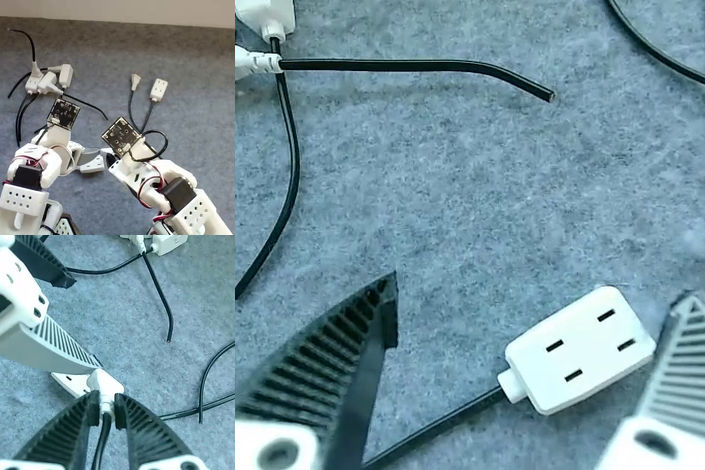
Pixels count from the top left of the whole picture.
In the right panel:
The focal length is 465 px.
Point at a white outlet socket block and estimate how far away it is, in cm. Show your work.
Location: (580, 349)
Edge pixels: (506, 394), (637, 316)
Size in pixels = sqrt((637 - 506)^2 + (394 - 316)^2) = 152 px
True size ≈ 5.6 cm
Distance from the camera = focal length * true size / size in pixels = 465 * 5.6 / 152 = 17.1 cm
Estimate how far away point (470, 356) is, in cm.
19.2
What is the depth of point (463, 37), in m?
0.22
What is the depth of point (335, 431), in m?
0.08
